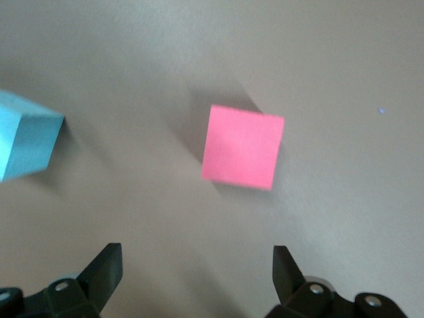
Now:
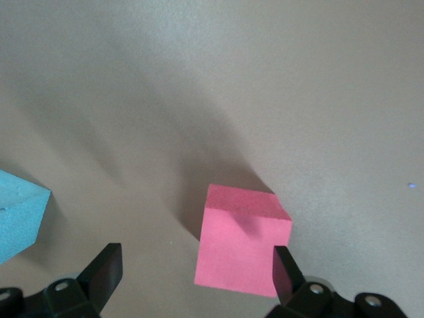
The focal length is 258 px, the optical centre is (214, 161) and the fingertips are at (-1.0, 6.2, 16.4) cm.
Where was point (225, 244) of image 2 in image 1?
[228, 141]
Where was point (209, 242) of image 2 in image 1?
[215, 139]
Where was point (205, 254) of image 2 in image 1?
[210, 150]
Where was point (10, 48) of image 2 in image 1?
out of view
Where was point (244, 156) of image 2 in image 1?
[240, 81]
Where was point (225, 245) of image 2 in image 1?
[229, 142]
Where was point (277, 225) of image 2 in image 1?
[272, 124]
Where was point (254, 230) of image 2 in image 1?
[253, 129]
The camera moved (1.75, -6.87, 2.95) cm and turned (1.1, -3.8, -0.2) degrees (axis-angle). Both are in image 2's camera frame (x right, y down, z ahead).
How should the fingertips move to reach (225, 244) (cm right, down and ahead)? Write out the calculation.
In image 1: (228, 141)
Lens distortion: small
With the camera's turn undone = (228, 141) rotated by (-1.1, 3.8, 0.2) degrees = (245, 146)
Shift in y = 146 − 244 = -98 px
Pixels from centre = 146 − 161 = -15 px
Depth = (focal length × move down − pixels from centre × move ahead) ÷ shift = (258 × (-6.87) − (-15) × 2.95) ÷ (-98) = (-1772.46 − (-44.25)) ÷ (-98) = -1728.21 ÷ (-98) = 17.6 cm
Right of the camera = (x − centre x) × depth ÷ focal length = (225 − 214) × 17.6 ÷ 258 = 0.8 cm
Down from the camera = (y − centre y) × depth ÷ focal length = (244 − 161) × 17.6 ÷ 258 = 5.7 cm
Offset = (right, down, depth) − fingertips = (0.8, 5.7, 17.6) − (-1.0, 6.2, 16.4) = (1.8, -0.5, 1.2) cm
Between the fingers? maybe
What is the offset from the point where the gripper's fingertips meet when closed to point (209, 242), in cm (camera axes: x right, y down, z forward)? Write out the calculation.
In image 1: (215, 139)
Lens distortion: small
With the camera's turn undone = (215, 139) rotated by (-1.1, 3.8, 0.2) degrees = (232, 144)
Shift in y = 144 − 242 = -98 px
Pixels from centre = 144 − 161 = -17 px
Depth = (focal length × move down − pixels from centre × move ahead) ÷ shift = (258 × (-6.87) − (-17) × 2.95) ÷ (-98) = (-1772.46 − (-50.15)) ÷ (-98) = -1722.31 ÷ (-98) = 17.6 cm
Right of the camera = (x − centre x) × depth ÷ focal length = (209 − 214) × 17.6 ÷ 258 = -0.3 cm
Down from the camera = (y − centre y) × depth ÷ focal length = (242 − 161) × 17.6 ÷ 258 = 5.5 cm
Offset = (right, down, depth) − fingertips = (-0.3, 5.5, 17.6) − (-1.0, 6.2, 16.4) = (0.7, -0.7, 1.2) cm
Between the fingers? maybe
